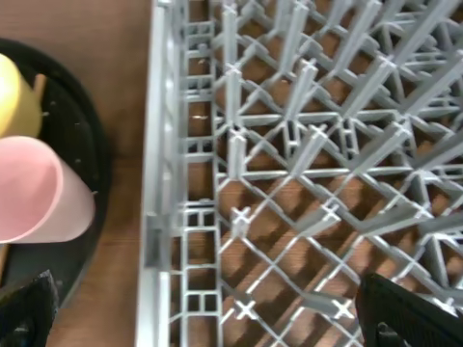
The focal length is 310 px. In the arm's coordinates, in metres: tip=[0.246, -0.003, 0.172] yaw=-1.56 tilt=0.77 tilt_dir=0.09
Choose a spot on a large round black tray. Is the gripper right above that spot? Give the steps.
Large round black tray: pixel (72, 134)
Going straight down, the gripper lands at: (217, 284)
Error right in the picture ~ -0.146 m
Error up in the picture ~ 0.143 m
Picture right, in the arm's axes = (cos(yaw), sin(yaw)) = (cos(-1.56), sin(-1.56)) = (0.011, -1.000)
Picture up, in the arm's axes = (-sin(yaw), cos(yaw)) = (1.000, 0.011)
Move = error right * picture right + error up * picture up = -0.146 * (0.011, -1.000) + 0.143 * (1.000, 0.011) = (0.141, 0.148) m
New position = tip + move = (0.246, -0.003) + (0.141, 0.148) = (0.387, 0.145) m
Length of the move = sqrt(0.141**2 + 0.148**2) = 0.204 m
Lined up (within 0.02 m)? 0.204 >= 0.02, so no
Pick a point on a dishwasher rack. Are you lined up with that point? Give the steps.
Dishwasher rack: pixel (372, 112)
Going straight down, the gripper lands at: (217, 284)
Error right in the picture ~ 0.142 m
Error up in the picture ~ 0.148 m
Picture right, in the arm's axes = (cos(yaw), sin(yaw)) = (cos(-1.56), sin(-1.56)) = (0.011, -1.000)
Picture up, in the arm's axes = (-sin(yaw), cos(yaw)) = (1.000, 0.011)
Move = error right * picture right + error up * picture up = 0.142 * (0.011, -1.000) + 0.148 * (1.000, 0.011) = (0.150, -0.140) m
New position = tip + move = (0.246, -0.003) + (0.150, -0.140) = (0.396, -0.143) m
Length of the move = sqrt(0.150**2 + (-0.140)**2) = 0.205 m
Lined up (within 0.02 m)? 0.205 >= 0.02, so no
